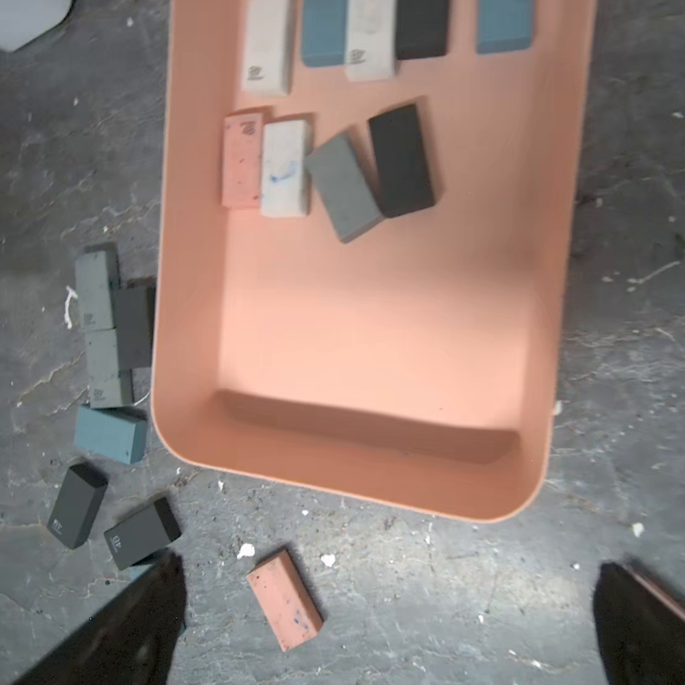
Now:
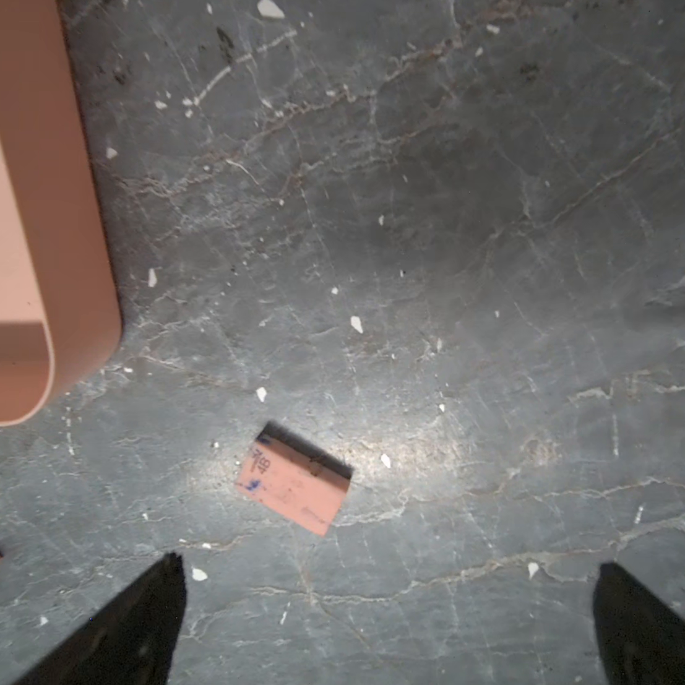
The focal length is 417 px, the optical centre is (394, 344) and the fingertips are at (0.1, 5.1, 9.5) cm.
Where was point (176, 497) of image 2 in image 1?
[518, 607]
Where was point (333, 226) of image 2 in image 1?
out of view
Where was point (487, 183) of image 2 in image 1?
out of view
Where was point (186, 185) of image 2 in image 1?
[613, 341]
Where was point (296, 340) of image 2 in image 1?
out of view
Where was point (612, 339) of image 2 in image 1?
out of view
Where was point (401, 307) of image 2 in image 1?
out of view
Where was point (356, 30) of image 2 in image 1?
out of view
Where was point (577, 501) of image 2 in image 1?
out of view
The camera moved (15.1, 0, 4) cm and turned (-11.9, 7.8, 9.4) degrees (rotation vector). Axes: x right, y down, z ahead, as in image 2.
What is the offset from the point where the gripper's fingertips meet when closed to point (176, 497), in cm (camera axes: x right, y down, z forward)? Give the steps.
Match in image 1: (518, 607)
Lens distortion: small
Corrected for the turn = (518, 607) rotated by (11.9, -7.8, -9.4) degrees = (479, 477)
Disparity in x = 479 - 176 = 303 px
Pixels from centre = 479 - 394 = 85 px
Depth = (focal length · move right - pixels from centre · move ahead) / disparity = (417 · 15.1 - 85 · 4) / 303 = (6296.7 - 340) / 303 = 5956.7 / 303 = 19.7 cm
Right of the camera ≈ -10.3 cm
Down from the camera ≈ 6.7 cm
From the fingertips = (right, down, depth) - fingertips = (-10.3, 6.7, 19.7) - (0.1, 5.1, 9.5) = (-10.4, 1.6, 10.2) cm
Would closing now pinch that exact spot? no
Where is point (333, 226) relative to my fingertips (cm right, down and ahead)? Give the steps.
Match in image 1: out of view, so can't triangulate
Depth by eye ≈ 15.9 cm
Right of the camera ≈ -2.3 cm
Down from the camera ≈ -4.2 cm
From the fingertips = (right, down, depth) - fingertips = (-2.3, -4.2, 15.9) - (0.1, 5.1, 9.5) = (-2.4, -9.3, 6.4) cm
Would closing now pinch that exact spot? no
